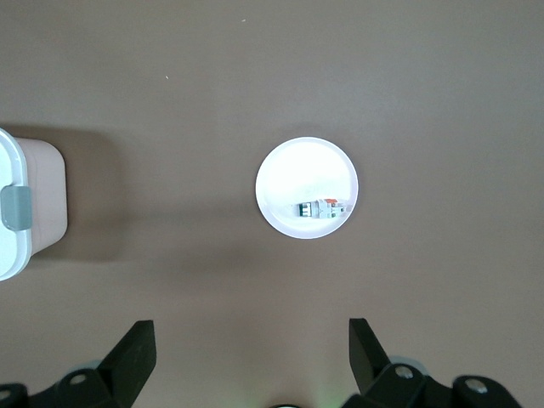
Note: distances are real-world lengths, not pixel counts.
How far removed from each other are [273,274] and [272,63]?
1.277ft

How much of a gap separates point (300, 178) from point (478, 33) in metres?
0.395

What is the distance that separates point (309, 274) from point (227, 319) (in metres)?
0.188

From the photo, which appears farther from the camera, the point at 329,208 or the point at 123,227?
the point at 123,227

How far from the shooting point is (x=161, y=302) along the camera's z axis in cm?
65.5

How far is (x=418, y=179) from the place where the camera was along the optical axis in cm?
60.4

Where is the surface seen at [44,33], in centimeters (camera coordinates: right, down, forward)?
(-40.8, -30.6, 58.1)

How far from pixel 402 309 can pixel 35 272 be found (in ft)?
2.413

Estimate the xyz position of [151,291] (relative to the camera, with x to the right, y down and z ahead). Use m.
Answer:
(-0.243, 0.171, 0.652)

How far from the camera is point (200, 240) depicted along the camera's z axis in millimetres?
633

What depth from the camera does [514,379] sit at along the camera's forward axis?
2.173ft

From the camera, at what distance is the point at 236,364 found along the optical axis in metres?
0.673

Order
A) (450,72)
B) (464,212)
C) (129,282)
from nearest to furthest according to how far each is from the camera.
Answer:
(450,72) < (464,212) < (129,282)

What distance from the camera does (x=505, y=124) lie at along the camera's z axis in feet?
1.916

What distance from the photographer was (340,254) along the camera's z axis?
2.067 feet

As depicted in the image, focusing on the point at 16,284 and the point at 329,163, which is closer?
the point at 329,163

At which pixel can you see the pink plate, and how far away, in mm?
[285, 175], 605 mm

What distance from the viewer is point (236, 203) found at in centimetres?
62.0
